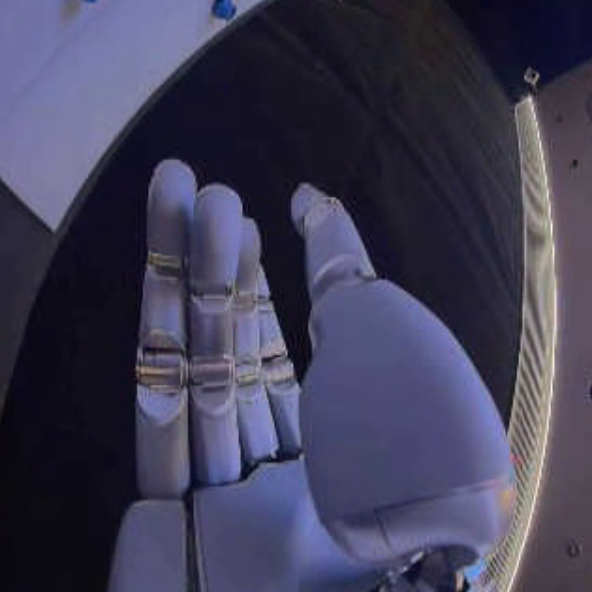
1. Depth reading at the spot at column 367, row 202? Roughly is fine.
That's 67 centimetres.
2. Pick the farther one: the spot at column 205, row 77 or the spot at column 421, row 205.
Looks like the spot at column 421, row 205.
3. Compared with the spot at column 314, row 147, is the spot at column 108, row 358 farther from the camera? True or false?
False.
